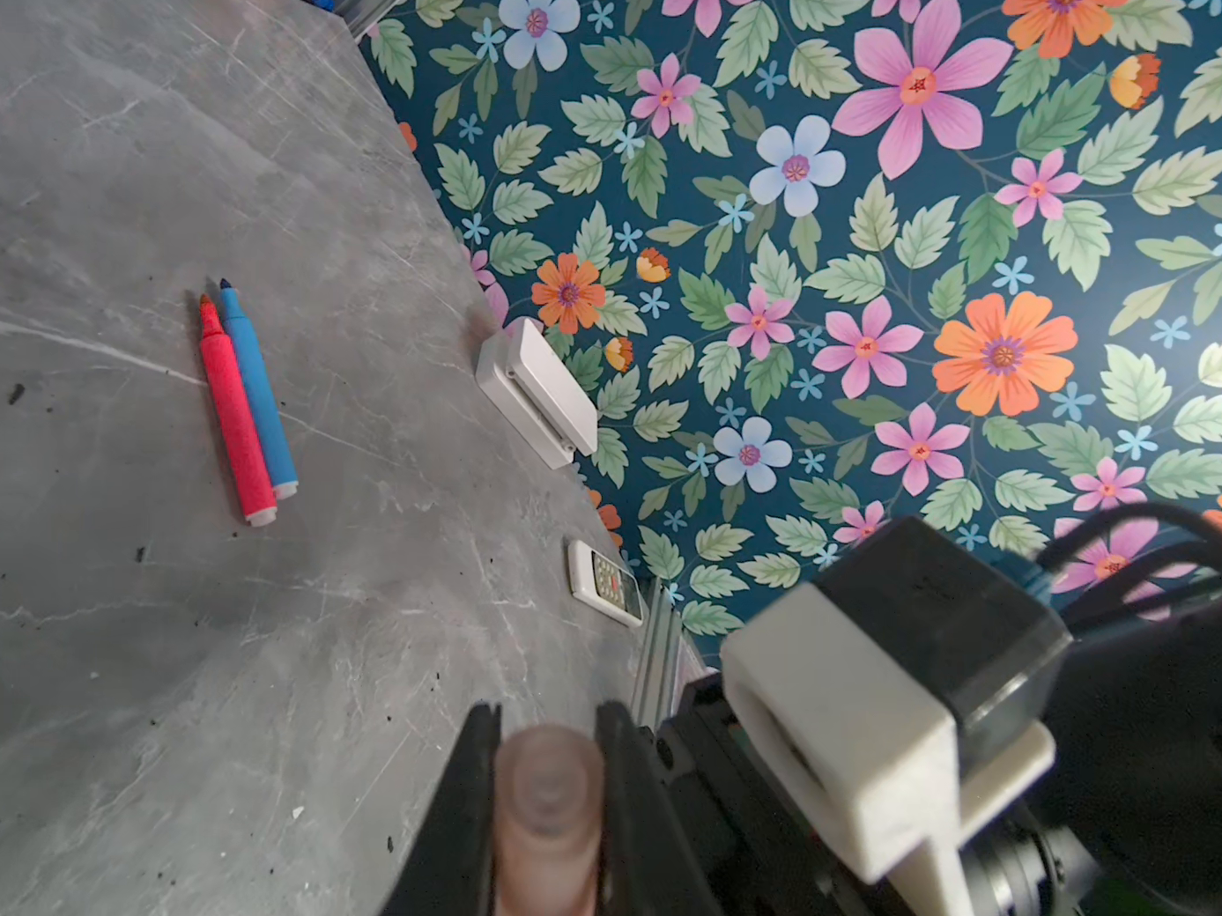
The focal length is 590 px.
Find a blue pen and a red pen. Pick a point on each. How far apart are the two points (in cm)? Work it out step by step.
Blue pen: at (237, 325), depth ≈ 33.0 cm
Red pen: at (243, 446), depth ≈ 30.6 cm
Difference in the image plane ≈ 6.4 cm
Depth difference = 33.0 - 30.6 = 2.4 cm
Straight-line distance = √(difference in the image plane² + depth difference²) = √(6.4² + 2.4²) = 6.8 cm
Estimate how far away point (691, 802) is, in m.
0.07
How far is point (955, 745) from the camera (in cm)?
9.0
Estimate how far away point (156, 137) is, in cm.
34.9
